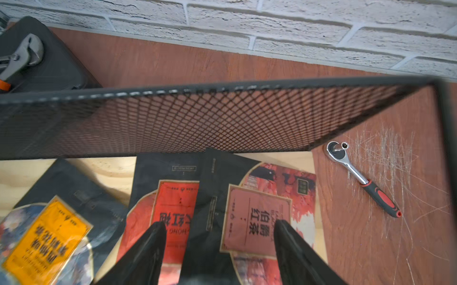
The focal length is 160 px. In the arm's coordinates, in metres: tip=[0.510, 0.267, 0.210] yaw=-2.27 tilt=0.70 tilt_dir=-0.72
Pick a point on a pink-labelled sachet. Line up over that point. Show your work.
Pink-labelled sachet: pixel (257, 214)
Going straight down, the gripper lands at: (222, 224)
Gap right in the picture ≈ 0.025 m
Gap up in the picture ≈ 0.006 m
Picture right, in the arm's axes = (cos(yaw), sin(yaw)) = (cos(-2.27), sin(-2.27)) = (-0.644, -0.765)
Picture up, in the arm's axes = (-sin(yaw), cos(yaw)) = (0.765, -0.644)
Move = gap right · picture right + gap up · picture up = 0.025 · (-0.644, -0.765) + 0.006 · (0.765, -0.644) = (-0.012, -0.023) m
New position = tip + move = (0.510, 0.267) + (-0.012, -0.023) = (0.498, 0.244) m
Length of the move = √((-0.012)² + (-0.023)²) = 0.026 m
Already lined up (within 0.02 m)? 0.026 ≥ 0.02, so no
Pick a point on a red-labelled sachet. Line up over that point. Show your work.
Red-labelled sachet: pixel (173, 202)
Going straight down, the gripper lands at: (222, 224)
Gap right in the picture ≈ -0.037 m
Gap up in the picture ≈ 0.013 m
Picture right, in the arm's axes = (cos(yaw), sin(yaw)) = (cos(-2.27), sin(-2.27)) = (-0.644, -0.765)
Picture up, in the arm's axes = (-sin(yaw), cos(yaw)) = (0.765, -0.644)
Move = gap right · picture right + gap up · picture up = -0.037 · (-0.644, -0.765) + 0.013 · (0.765, -0.644) = (0.034, 0.020) m
New position = tip + move = (0.510, 0.267) + (0.034, 0.020) = (0.544, 0.287) m
Length of the move = √(0.034² + 0.020²) = 0.039 m
Already lined up (within 0.02 m)? 0.039 ≥ 0.02, so no
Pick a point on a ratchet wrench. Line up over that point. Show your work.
Ratchet wrench: pixel (361, 177)
Going straight down, the gripper lands at: (222, 224)
Gap right in the picture ≈ 0.244 m
Gap up in the picture ≈ 0.036 m
Picture right, in the arm's axes = (cos(yaw), sin(yaw)) = (cos(-2.27), sin(-2.27)) = (-0.644, -0.765)
Picture up, in the arm's axes = (-sin(yaw), cos(yaw)) = (0.765, -0.644)
Move = gap right · picture right + gap up · picture up = 0.244 · (-0.644, -0.765) + 0.036 · (0.765, -0.644) = (-0.130, -0.210) m
New position = tip + move = (0.510, 0.267) + (-0.130, -0.210) = (0.380, 0.057) m
Length of the move = √((-0.130)² + (-0.210)²) = 0.247 m
Already lined up (within 0.02 m)? 0.247 ≥ 0.02, so no
